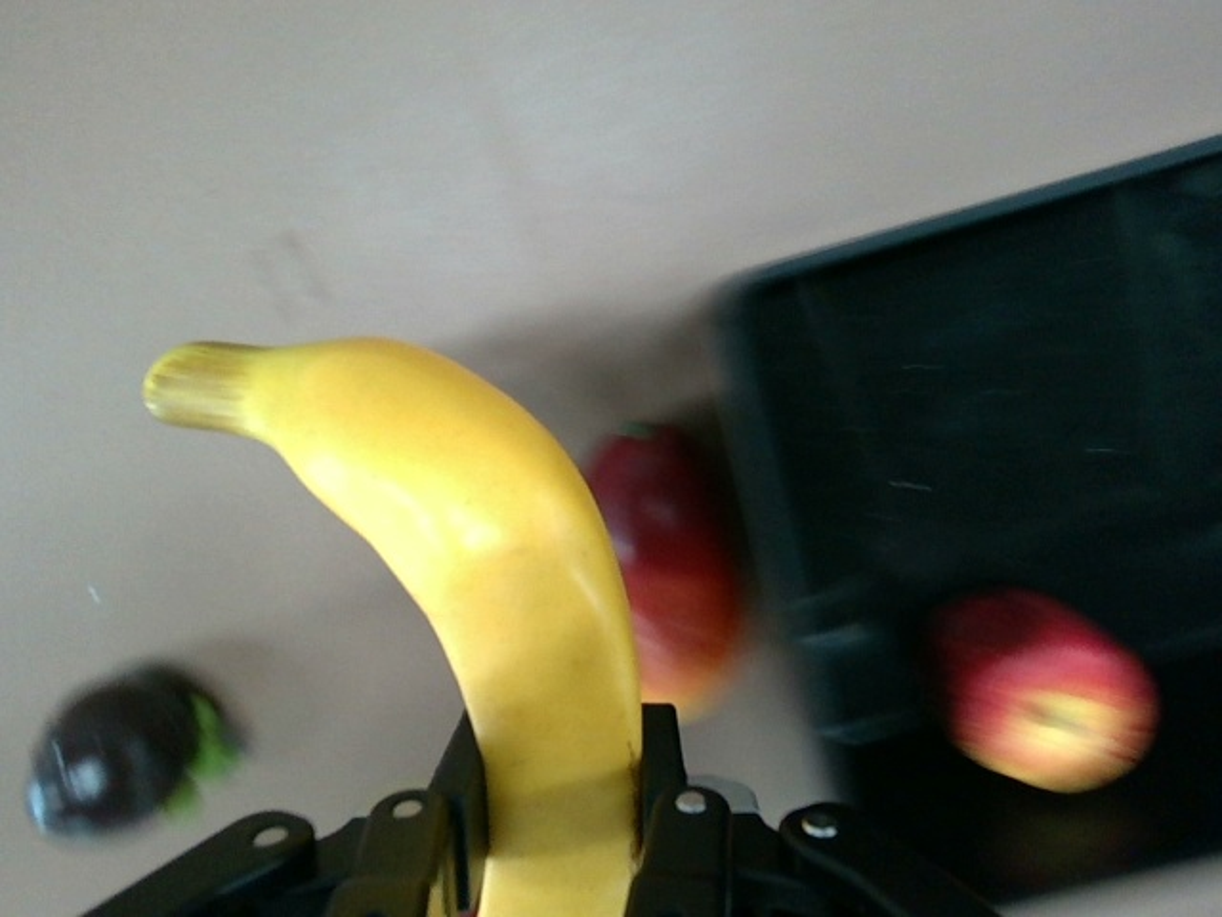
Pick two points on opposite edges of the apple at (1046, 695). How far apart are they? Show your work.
True size ≈ 10.3 cm
Opposite edges: (930, 637), (1148, 747)
Apparent size = sqrt((1148 - 930)^2 + (747 - 637)^2) = 244 px
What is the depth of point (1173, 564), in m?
0.317
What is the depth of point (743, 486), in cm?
29.9
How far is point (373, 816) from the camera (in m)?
0.115
